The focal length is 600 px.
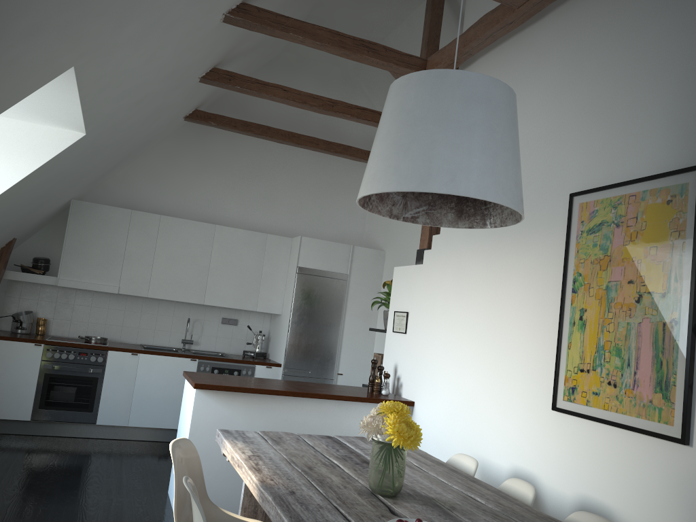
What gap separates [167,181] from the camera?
706 cm

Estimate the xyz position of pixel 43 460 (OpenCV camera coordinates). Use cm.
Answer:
(-254, 166, 502)

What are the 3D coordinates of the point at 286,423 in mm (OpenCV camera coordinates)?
(-443, 1166, 4336)

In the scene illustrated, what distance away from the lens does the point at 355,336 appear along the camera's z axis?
701 cm

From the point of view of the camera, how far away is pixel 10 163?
4283 millimetres

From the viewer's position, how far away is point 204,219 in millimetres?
7193

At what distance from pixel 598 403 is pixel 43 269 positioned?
18.4ft

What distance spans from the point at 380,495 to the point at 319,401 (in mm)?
2080

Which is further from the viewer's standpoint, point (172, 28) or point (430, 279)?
point (430, 279)

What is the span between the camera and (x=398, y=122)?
2357mm

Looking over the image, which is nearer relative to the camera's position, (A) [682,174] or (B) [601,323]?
(A) [682,174]

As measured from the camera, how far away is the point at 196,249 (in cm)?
669

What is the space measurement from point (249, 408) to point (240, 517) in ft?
4.28

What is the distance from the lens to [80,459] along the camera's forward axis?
17.1 ft

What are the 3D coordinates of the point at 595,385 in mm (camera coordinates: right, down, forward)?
(1213, 611, 2951)

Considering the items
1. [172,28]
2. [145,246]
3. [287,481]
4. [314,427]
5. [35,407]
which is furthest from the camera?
[145,246]

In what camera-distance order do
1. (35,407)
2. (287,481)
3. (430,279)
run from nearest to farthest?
(287,481)
(430,279)
(35,407)

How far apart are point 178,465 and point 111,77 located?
2394mm

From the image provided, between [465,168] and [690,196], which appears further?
[690,196]

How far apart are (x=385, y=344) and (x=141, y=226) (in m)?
3.03

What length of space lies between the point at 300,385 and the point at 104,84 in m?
2.58

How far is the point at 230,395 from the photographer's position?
4.20m

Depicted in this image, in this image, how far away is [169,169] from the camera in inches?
279
